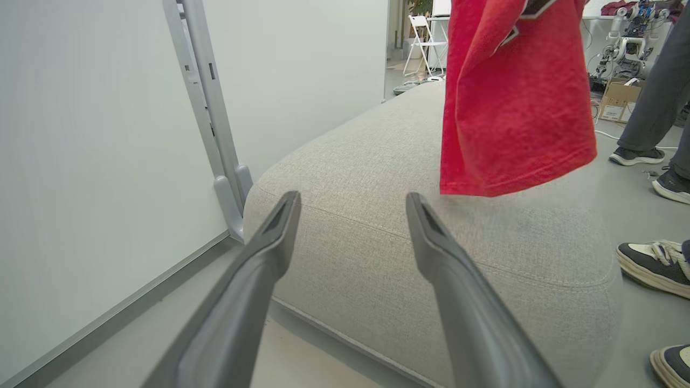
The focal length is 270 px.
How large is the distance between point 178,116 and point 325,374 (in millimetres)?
589

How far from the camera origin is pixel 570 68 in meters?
0.21

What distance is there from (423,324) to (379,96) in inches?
48.04

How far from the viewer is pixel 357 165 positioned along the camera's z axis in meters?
0.43

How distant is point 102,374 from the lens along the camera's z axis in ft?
1.52

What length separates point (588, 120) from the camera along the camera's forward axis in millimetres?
213

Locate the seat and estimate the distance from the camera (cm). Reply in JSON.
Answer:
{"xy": [377, 178], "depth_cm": 39.7}

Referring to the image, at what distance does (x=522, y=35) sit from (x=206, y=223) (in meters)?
0.71

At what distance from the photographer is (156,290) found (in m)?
0.63

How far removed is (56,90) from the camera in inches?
14.80

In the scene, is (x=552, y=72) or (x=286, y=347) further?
(x=286, y=347)

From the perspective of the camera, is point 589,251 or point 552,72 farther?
point 589,251

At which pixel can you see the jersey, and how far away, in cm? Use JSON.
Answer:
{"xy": [511, 108], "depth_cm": 23.4}

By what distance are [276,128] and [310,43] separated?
298 mm

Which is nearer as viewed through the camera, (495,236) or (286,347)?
(495,236)

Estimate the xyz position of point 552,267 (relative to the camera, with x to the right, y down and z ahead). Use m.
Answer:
(0.216, 0.087, 0.270)

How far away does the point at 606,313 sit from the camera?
249 millimetres

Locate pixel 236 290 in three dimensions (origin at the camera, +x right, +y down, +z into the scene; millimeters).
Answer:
(-26, 25, 63)

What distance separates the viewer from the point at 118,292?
517mm
